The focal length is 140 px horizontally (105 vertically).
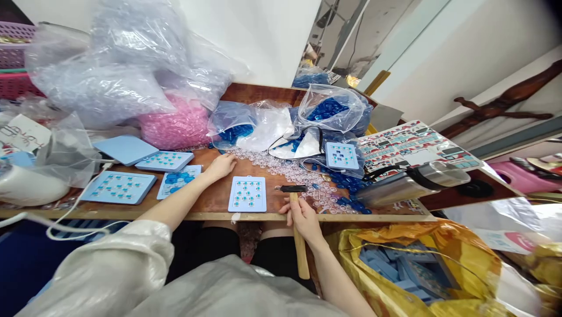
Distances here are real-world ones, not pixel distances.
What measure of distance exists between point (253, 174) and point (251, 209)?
14.7cm

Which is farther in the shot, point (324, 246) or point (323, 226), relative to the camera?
point (323, 226)

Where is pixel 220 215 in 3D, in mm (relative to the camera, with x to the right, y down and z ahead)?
(-151, 189, 335)

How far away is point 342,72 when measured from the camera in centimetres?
454.0

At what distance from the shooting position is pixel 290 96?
0.712m

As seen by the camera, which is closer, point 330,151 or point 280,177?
point 280,177

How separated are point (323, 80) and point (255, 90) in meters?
0.421

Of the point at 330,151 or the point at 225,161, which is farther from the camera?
the point at 330,151

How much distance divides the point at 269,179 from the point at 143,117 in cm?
44.7

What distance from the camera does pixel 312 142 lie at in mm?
561

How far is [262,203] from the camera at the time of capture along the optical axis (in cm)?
37.2

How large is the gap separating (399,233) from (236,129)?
0.692m

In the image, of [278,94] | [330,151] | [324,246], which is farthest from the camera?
[278,94]

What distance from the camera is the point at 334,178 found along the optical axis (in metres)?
0.517

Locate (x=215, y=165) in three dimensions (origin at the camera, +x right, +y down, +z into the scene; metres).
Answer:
(-0.183, 0.027, 0.366)

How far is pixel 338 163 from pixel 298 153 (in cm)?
14.1

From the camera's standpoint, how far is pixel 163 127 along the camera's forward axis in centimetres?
36.4

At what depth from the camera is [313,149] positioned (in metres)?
0.549

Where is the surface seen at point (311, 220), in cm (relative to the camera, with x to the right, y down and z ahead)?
(6.6, 18.1, 32.9)

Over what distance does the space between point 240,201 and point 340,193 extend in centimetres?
32.2

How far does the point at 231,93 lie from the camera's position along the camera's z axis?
0.655m

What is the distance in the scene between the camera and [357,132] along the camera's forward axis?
1.969 ft

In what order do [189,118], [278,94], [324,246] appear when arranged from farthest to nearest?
[278,94], [189,118], [324,246]
